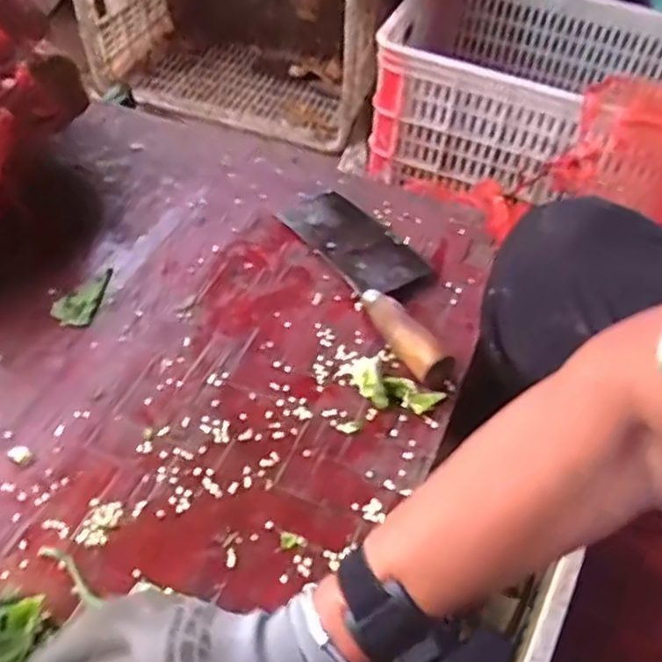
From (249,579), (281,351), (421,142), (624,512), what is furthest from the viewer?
(421,142)

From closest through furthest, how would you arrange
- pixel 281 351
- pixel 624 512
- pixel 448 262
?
pixel 624 512 → pixel 281 351 → pixel 448 262

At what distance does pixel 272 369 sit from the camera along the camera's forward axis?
553 mm

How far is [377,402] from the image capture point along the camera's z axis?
526 mm

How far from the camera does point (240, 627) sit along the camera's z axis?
371 millimetres

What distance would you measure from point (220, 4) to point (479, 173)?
71.7 centimetres

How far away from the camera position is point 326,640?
35.8 centimetres

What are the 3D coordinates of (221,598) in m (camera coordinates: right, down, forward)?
(-0.068, 0.166, 0.434)

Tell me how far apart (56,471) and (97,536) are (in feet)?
0.193

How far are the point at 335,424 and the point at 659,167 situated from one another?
0.755m

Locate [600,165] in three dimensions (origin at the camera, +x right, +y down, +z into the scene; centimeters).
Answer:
(39.1, -23.9, 101.1)

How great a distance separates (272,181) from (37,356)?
0.286 m

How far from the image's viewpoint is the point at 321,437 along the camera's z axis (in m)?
0.515

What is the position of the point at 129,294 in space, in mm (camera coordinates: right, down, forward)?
(-168, -30, 591)

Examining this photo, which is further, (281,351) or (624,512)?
(281,351)

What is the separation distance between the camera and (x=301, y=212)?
67.1cm

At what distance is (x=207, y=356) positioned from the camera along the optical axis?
0.557 metres

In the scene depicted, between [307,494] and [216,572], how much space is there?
8.0cm

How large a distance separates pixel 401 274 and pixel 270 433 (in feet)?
0.625

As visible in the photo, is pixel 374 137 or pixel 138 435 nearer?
pixel 138 435

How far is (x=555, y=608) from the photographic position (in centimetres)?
51.1

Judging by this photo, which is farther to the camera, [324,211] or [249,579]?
[324,211]

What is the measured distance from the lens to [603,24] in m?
1.265
